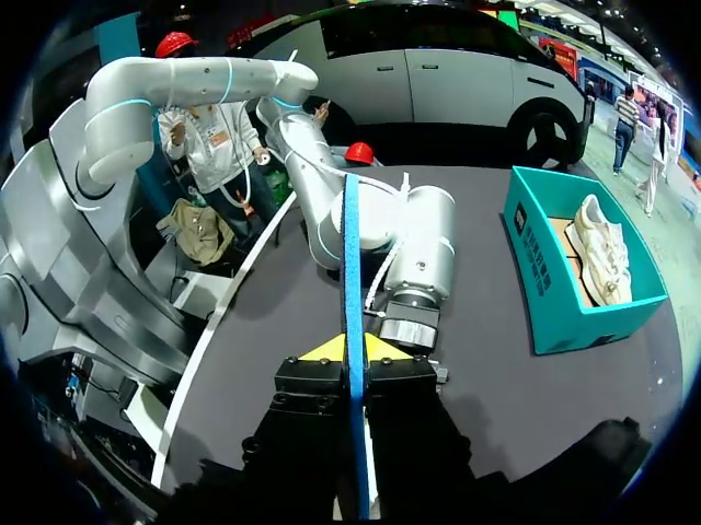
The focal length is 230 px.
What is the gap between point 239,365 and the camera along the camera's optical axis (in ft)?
1.18

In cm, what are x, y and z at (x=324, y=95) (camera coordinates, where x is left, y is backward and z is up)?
(33.2, -206.0, 166.8)

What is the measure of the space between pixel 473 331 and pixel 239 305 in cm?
47.5

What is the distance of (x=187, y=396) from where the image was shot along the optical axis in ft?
1.02

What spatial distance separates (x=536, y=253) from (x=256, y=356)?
0.53 metres

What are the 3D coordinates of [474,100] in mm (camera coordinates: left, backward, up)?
(-1169, -1703, 1495)

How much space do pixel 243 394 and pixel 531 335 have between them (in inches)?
19.99

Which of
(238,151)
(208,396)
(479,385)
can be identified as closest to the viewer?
(479,385)

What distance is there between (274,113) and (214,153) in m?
0.79

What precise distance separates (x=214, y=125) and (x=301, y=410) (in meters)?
1.30

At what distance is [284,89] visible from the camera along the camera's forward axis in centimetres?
39.4

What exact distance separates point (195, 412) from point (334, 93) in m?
2.63

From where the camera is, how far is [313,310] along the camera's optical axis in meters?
0.43

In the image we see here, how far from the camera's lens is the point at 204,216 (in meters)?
1.59

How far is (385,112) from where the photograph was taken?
2.08 metres

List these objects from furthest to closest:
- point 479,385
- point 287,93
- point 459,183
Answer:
point 459,183, point 287,93, point 479,385

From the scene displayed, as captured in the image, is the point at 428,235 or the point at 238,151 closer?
the point at 428,235

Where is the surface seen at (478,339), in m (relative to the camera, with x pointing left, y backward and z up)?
(-0.197, -0.318, -0.142)

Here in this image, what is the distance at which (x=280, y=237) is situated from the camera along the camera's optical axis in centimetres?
61.1

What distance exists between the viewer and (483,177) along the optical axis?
0.64m

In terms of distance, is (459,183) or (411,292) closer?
(411,292)

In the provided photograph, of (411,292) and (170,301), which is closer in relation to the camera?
(411,292)

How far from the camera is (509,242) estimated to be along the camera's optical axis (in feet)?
1.45
